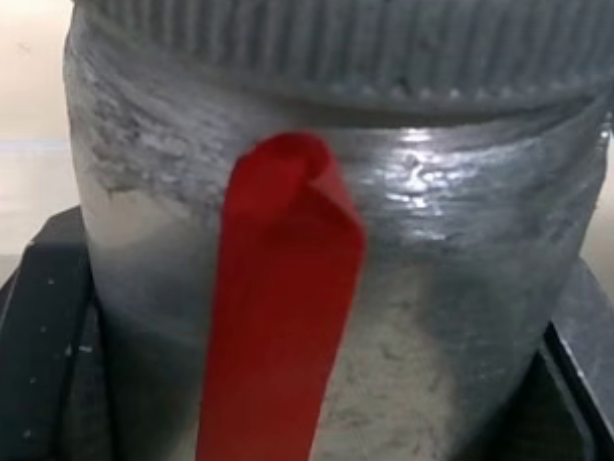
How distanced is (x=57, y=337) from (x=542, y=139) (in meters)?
0.041

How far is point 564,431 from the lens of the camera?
6.6 centimetres

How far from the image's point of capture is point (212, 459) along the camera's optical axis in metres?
0.065

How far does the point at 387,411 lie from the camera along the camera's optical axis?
64 millimetres

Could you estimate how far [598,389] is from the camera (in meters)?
0.066

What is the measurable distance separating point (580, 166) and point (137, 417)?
4.3cm

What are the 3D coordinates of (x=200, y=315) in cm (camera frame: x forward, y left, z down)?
(6.1, 0.8, 0.6)

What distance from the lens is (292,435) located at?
64mm

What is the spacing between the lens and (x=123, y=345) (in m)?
0.068

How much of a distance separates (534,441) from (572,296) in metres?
0.013

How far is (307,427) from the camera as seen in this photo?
6.3cm

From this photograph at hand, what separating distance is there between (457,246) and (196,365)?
0.89 inches

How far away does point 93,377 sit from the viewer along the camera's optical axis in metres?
0.068

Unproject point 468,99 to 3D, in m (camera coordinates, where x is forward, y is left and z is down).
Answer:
(0.052, -0.010, -0.009)

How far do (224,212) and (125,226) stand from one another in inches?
0.40

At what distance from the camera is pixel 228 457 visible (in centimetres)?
6.4

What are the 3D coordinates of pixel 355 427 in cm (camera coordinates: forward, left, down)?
(6.4, -0.4, 1.5)
